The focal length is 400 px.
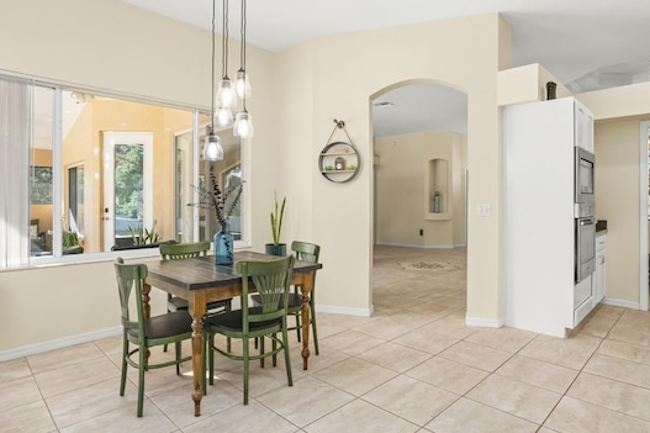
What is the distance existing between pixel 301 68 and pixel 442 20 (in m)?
1.58

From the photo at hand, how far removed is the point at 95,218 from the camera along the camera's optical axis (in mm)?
3914

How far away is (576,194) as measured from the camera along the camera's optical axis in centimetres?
333

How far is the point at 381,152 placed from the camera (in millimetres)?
10591

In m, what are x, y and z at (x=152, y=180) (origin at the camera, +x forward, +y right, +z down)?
(4.35, -1.83, -0.39)

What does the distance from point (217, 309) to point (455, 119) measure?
650 cm

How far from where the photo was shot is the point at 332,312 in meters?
4.35

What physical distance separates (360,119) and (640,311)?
3.62 meters

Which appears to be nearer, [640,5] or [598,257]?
[640,5]

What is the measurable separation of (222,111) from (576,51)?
4168 mm

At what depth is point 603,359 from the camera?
2.95 meters

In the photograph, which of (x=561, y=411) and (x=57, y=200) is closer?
(x=561, y=411)

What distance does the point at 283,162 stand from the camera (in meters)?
4.79

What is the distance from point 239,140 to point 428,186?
241 inches

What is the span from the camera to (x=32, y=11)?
125 inches

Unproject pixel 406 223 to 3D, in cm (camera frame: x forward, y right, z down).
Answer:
(1013, 208, 18)

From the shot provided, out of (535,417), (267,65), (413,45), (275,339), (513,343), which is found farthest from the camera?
(267,65)

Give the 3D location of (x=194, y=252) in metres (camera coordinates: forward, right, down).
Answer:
(3.48, -1.11, 0.30)

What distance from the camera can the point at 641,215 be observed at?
13.7 feet

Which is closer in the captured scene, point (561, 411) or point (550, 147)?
point (561, 411)

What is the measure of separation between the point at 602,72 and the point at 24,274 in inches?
290

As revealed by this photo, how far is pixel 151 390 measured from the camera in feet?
8.57

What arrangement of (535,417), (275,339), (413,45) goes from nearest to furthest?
(535,417) → (275,339) → (413,45)
